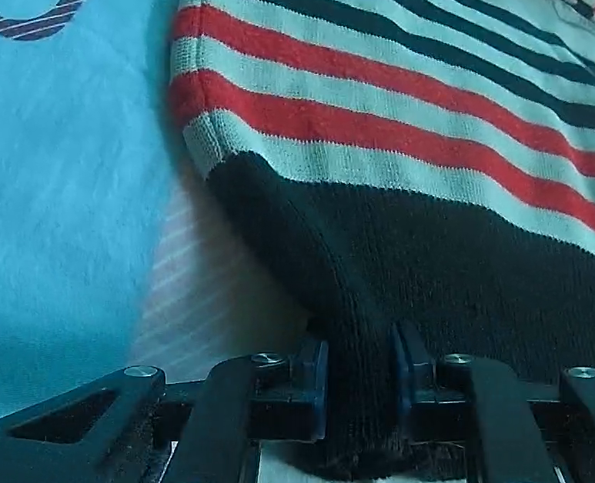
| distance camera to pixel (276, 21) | 22.5 centimeters |
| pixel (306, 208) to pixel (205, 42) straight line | 7.7 centimeters |
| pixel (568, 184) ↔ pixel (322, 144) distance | 13.0 centimeters |
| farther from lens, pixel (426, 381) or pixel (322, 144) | pixel (322, 144) |
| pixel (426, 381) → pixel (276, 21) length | 17.0 centimeters |
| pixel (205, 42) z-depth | 19.7 centimeters |
